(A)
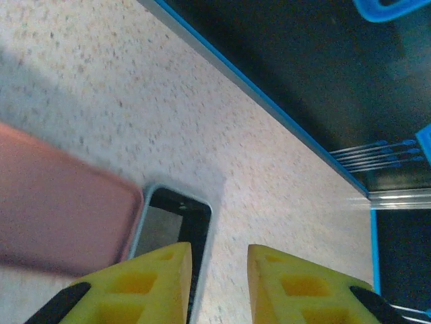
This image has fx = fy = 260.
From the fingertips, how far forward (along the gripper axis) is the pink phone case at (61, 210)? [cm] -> 7.0
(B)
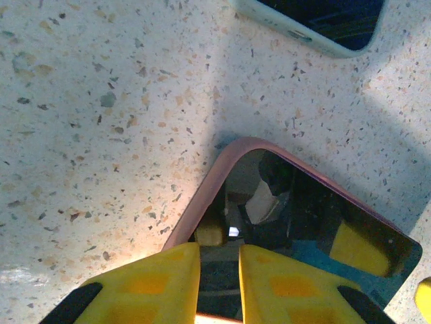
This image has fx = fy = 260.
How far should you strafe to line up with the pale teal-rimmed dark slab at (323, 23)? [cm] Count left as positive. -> -3.9
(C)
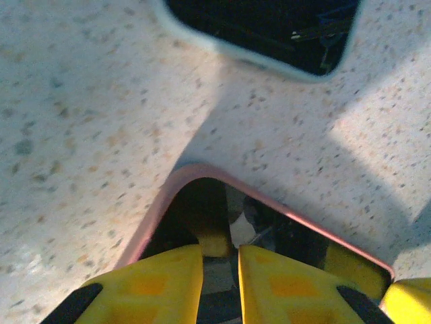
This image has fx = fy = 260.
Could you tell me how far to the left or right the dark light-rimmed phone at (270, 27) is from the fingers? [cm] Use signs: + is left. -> -1.6
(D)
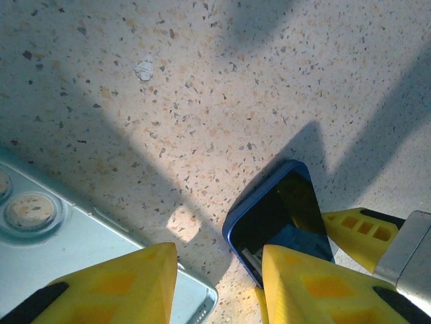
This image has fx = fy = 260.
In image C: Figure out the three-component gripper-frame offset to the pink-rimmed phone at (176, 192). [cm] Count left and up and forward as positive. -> [1.5, 2.3, 0.6]
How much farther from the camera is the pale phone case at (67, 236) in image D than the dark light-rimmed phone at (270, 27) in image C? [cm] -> 2.4
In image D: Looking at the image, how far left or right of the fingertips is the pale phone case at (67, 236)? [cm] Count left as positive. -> 6.3
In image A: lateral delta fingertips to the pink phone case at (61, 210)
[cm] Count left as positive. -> 10.5
